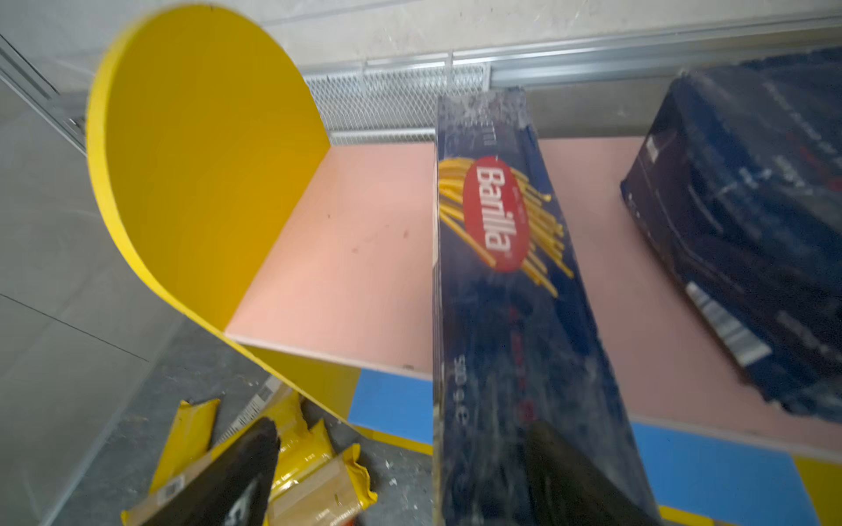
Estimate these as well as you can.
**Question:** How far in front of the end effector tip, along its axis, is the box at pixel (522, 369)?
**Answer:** Close to 18 millimeters.

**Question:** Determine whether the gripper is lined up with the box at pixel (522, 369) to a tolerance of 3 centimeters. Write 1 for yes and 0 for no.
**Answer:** 0

